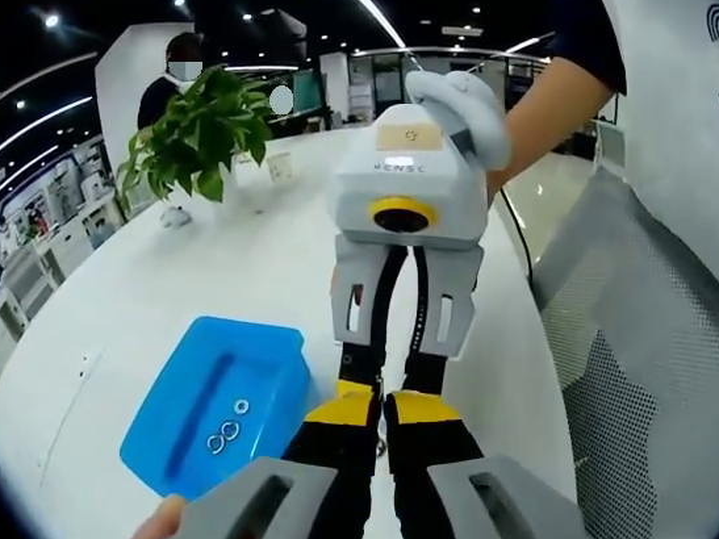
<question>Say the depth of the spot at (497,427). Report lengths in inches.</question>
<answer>approx. 6.8 in</answer>
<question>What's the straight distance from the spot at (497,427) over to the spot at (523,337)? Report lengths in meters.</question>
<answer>approx. 0.104 m</answer>
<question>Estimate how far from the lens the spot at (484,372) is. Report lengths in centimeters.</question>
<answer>approx. 21.7 cm</answer>
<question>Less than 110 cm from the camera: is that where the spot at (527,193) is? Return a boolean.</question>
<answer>false</answer>
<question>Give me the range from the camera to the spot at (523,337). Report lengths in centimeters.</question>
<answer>approx. 23.8 cm</answer>
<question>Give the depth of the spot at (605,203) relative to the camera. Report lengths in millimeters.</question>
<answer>approx. 200 mm</answer>
